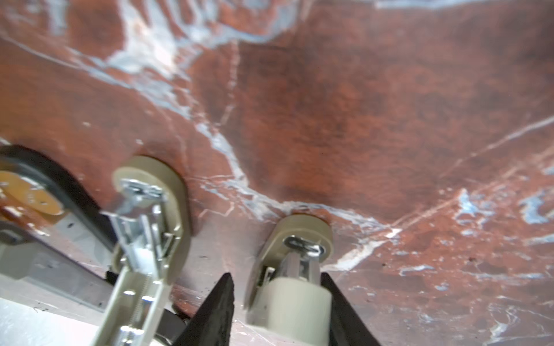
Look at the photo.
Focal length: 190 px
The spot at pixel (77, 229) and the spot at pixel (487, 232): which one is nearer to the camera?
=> spot at pixel (487, 232)
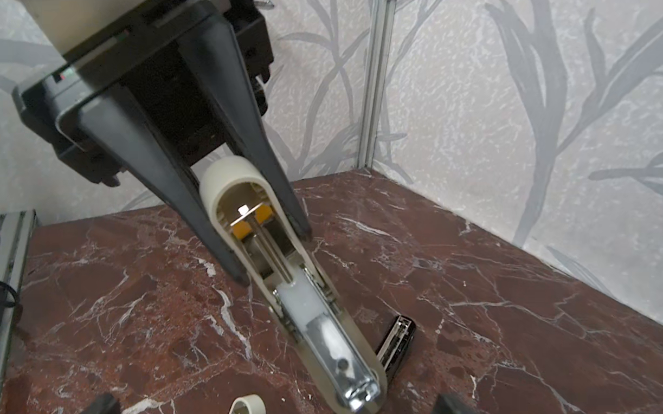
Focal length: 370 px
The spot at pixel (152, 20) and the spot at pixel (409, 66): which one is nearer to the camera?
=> spot at pixel (152, 20)
